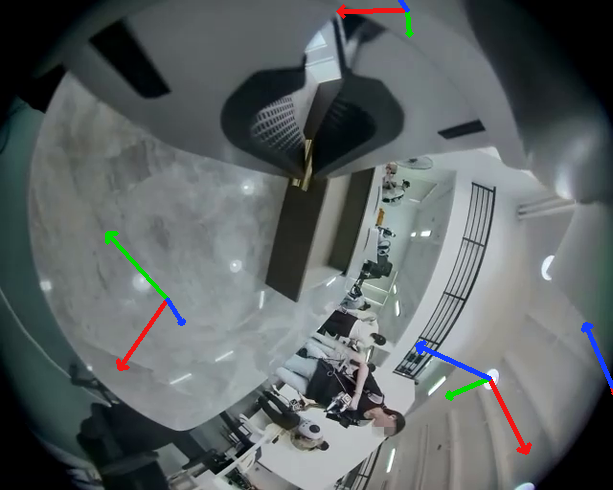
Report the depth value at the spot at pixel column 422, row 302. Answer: 299cm from the camera.
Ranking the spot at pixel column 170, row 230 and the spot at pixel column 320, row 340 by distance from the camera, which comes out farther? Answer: It would be the spot at pixel column 320, row 340.
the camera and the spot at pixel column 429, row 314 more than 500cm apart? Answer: nope
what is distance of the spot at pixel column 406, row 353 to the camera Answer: It's 311cm away.
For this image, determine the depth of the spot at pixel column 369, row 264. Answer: 288cm, roughly.
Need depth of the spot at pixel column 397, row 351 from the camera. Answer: That's 324cm.
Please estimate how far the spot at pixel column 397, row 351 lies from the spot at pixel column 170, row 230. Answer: Close to 517cm.
